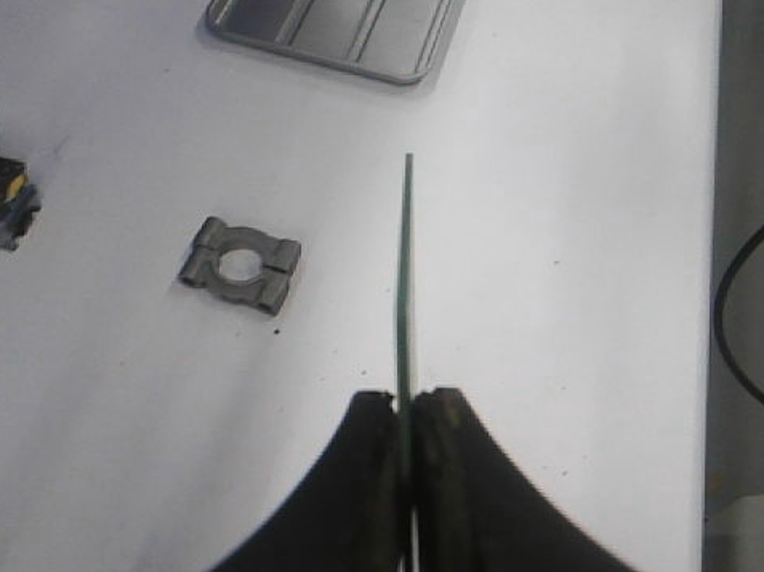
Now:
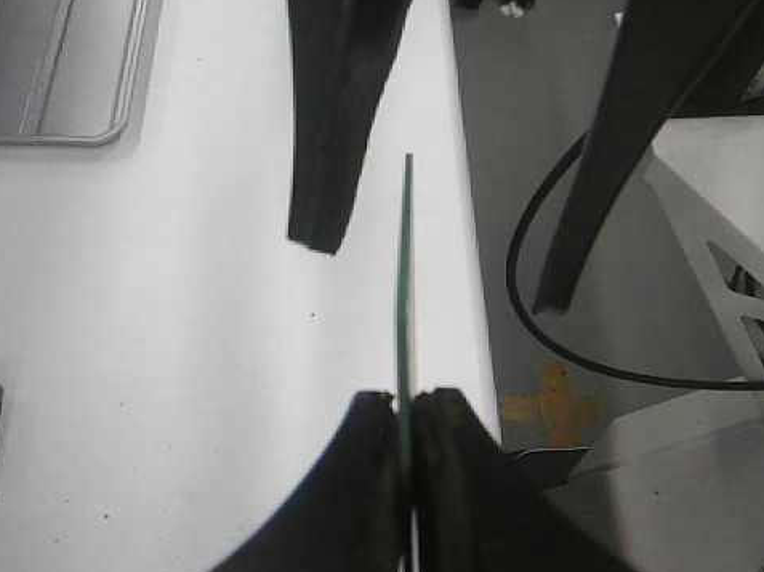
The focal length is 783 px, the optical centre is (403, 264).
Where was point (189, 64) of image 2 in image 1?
[486, 37]
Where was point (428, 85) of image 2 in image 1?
[693, 100]
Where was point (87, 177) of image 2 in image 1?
[388, 107]
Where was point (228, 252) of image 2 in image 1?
[493, 195]
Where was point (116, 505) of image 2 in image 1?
[372, 366]
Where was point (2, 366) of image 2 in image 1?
[302, 234]
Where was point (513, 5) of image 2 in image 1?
moved
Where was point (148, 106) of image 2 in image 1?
[446, 62]
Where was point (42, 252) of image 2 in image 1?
[344, 157]
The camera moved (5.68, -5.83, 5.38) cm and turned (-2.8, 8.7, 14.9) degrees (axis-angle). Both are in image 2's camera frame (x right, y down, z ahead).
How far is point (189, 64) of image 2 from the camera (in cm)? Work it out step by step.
Match in image 1: (486, 37)
Lens distortion: small
Without the rotation = (486, 37) rotated by (2.8, -8.7, -14.9) degrees = (301, -4)
Disparity in x = 301 − 189 = 112 px
Pixels from centre = 301 − 403 = -102 px
Depth = (focal length × move right − pixels from centre × move ahead) / disparity = (783 × 5.68 − (-102) × 5.38) / 112 = (4447.44 − (-548.76)) / 112 = 4996.2 / 112 = 44.6 cm
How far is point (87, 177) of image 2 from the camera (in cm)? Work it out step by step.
Match in image 1: (388, 107)
Lens distortion: small
Without the rotation = (388, 107) rotated by (2.8, -8.7, -14.9) degrees = (222, 89)
Disparity in x = 222 − 87 = 135 px
Pixels from centre = 222 − 403 = -181 px
Depth = (focal length × move right − pixels from centre × move ahead) / disparity = (783 × 5.68 − (-181) × 5.38) / 135 = (4447.44 − (-973.78)) / 135 = 5421.22 / 135 = 40.2 cm
